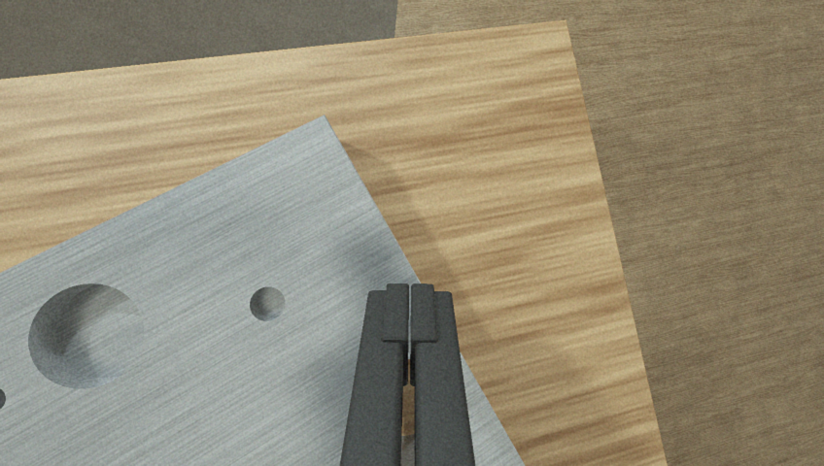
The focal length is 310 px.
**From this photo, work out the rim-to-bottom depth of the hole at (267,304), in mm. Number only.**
7

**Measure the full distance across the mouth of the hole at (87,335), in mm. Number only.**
34

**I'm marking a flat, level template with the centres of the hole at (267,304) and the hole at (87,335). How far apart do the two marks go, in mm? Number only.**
57

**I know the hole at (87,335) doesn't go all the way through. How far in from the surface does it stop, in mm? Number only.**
9

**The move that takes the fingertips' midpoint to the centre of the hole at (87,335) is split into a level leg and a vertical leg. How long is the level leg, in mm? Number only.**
105

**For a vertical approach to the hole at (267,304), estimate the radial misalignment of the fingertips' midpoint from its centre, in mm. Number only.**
49

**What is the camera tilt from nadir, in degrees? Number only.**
8

